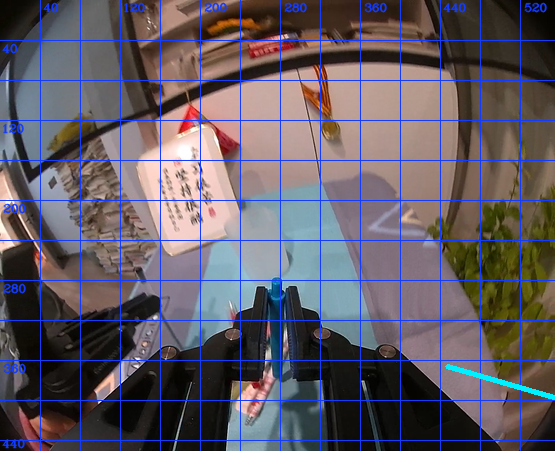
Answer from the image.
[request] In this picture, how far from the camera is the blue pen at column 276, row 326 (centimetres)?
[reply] 12.9 cm
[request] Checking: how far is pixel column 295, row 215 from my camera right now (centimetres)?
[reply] 44.2 cm
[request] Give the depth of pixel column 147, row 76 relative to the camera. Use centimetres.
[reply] 50.6 cm
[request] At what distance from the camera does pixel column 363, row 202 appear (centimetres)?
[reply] 42.0 cm
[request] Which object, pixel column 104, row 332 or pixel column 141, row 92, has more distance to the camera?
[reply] pixel column 141, row 92
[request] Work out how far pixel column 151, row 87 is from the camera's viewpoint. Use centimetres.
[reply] 52.5 cm
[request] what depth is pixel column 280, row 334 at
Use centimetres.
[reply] 13.4 cm
